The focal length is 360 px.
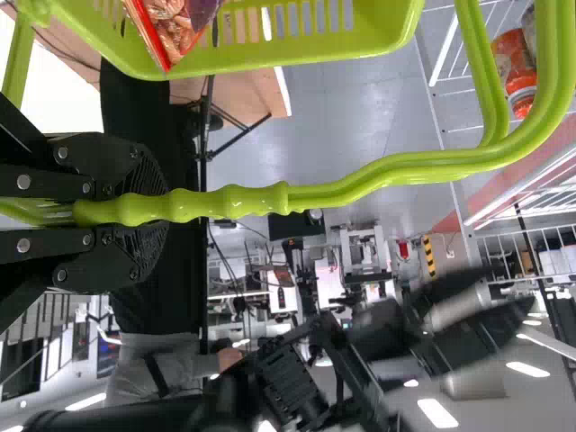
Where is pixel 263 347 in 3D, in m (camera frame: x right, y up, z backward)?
(-0.021, -0.119, -0.309)

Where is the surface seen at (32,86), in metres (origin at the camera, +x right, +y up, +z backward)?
(-0.407, 0.201, -0.560)

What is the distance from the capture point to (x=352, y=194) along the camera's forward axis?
0.155 meters

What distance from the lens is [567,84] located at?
0.136 m

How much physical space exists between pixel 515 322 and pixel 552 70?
18.3 cm

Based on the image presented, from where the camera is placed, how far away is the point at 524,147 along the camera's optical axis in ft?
0.472

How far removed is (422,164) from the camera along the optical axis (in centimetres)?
14.9

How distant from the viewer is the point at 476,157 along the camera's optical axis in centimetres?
14.7

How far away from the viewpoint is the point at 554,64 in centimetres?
13.8

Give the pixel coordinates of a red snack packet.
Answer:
(166,26)

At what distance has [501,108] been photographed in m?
0.167

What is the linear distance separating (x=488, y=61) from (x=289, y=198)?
129 mm

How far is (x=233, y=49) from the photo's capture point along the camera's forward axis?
13.79 inches

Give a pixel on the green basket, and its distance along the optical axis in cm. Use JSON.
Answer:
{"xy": [315, 45], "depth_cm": 34.6}

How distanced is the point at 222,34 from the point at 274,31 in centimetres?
5.2
